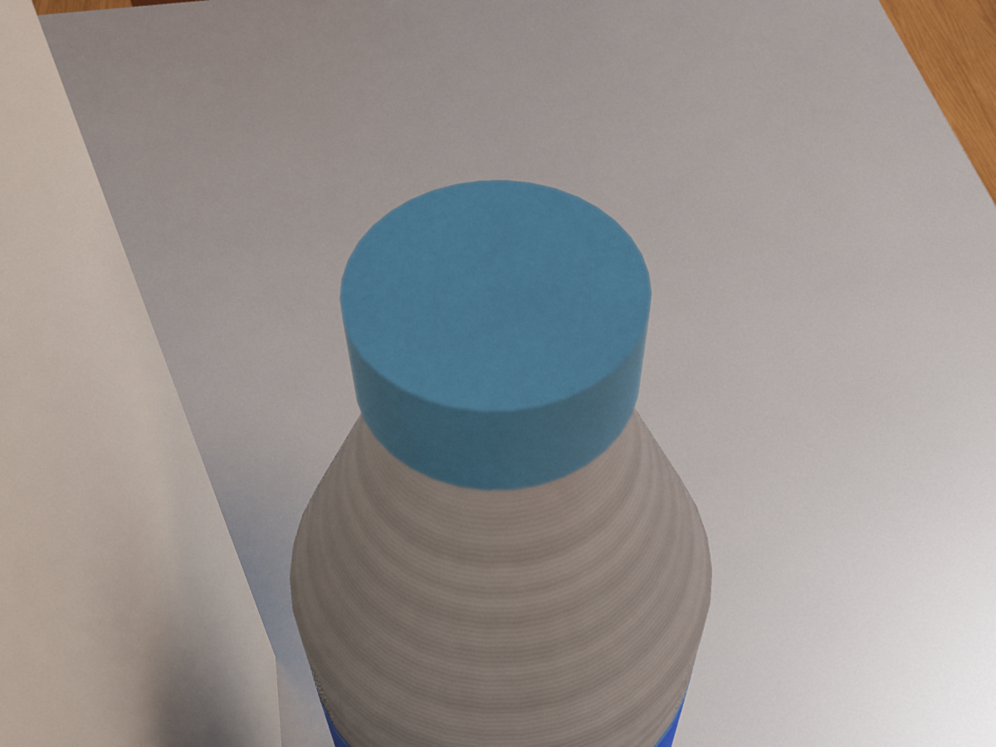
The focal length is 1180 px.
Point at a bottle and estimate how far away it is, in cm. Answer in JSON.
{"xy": [500, 490], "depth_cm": 11.5}
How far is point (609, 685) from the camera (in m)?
0.136
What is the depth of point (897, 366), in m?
0.328
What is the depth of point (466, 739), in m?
0.136
